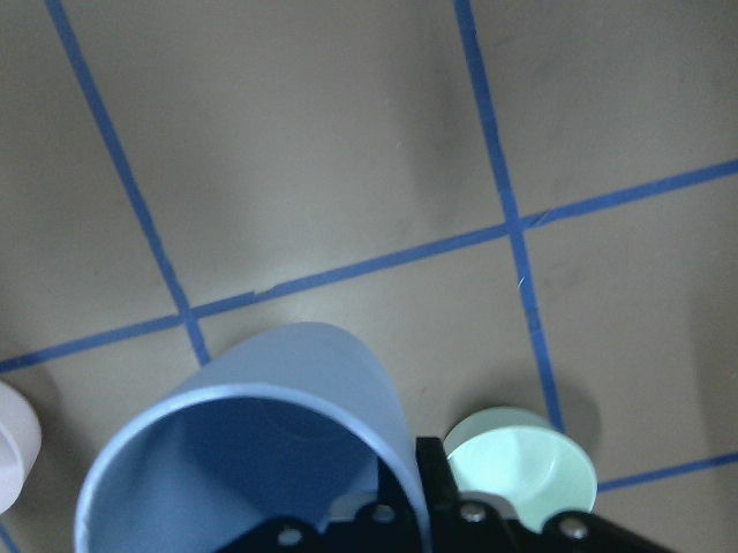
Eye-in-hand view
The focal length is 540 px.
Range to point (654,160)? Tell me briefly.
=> 0.351 metres from the camera.
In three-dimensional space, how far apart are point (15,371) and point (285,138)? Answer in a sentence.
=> That's roughly 0.276 metres.
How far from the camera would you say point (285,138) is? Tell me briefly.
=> About 0.350 metres from the camera.
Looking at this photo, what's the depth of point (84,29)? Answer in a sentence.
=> The camera is 0.331 metres from point (84,29).
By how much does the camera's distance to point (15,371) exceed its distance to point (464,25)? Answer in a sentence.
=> It's 0.081 metres farther away.
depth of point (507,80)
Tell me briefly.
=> About 0.337 metres.
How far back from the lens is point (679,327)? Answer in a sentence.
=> I'd estimate 0.389 metres.
